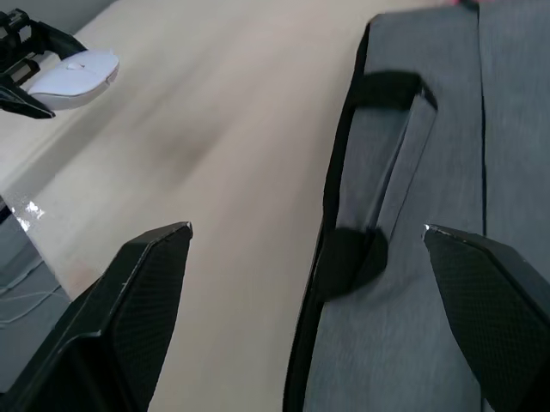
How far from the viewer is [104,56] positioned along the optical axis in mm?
262

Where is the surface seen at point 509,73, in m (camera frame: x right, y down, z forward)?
(0.153, -0.085, 0.214)

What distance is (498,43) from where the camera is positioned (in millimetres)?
229

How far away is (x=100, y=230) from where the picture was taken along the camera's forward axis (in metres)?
0.315

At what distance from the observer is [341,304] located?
0.560 ft

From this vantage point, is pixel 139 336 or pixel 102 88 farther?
pixel 102 88

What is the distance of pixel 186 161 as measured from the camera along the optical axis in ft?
1.077

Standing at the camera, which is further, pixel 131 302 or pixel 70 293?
pixel 70 293

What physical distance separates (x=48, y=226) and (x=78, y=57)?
0.571 feet

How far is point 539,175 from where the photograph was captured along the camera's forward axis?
17.7 cm

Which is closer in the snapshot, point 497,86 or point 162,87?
point 497,86

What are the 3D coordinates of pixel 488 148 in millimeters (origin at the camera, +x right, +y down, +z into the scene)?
(124, -32, 190)

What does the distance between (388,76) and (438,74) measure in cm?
3.7

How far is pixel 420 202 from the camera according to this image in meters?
0.185

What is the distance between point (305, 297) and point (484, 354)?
0.145 metres

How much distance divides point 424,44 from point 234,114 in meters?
0.182

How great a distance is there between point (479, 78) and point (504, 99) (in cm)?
2.4

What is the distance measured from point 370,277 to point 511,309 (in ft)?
0.352

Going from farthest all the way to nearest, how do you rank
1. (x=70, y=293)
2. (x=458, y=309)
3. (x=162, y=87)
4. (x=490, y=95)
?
(x=162, y=87), (x=70, y=293), (x=490, y=95), (x=458, y=309)

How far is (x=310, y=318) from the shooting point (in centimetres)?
17.3

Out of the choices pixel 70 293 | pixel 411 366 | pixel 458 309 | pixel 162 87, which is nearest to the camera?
pixel 458 309

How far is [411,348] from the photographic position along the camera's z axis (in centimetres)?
15.2

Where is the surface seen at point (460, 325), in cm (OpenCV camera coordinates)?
(4.7, 3.0, 8.3)
